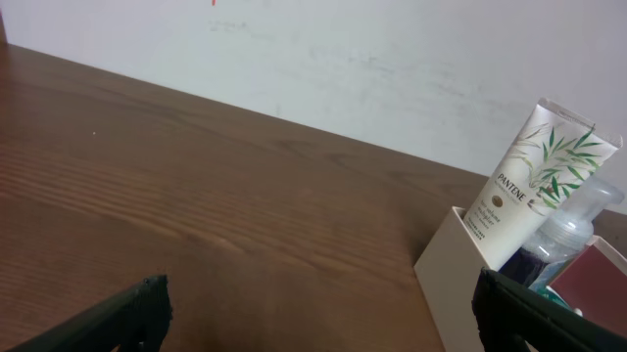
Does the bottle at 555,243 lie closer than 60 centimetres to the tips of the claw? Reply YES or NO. YES
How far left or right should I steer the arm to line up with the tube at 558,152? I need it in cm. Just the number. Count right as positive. 18.0
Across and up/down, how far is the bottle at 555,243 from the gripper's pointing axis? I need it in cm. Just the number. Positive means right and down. [21.3, 10.4]
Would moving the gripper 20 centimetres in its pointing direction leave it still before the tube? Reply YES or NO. NO
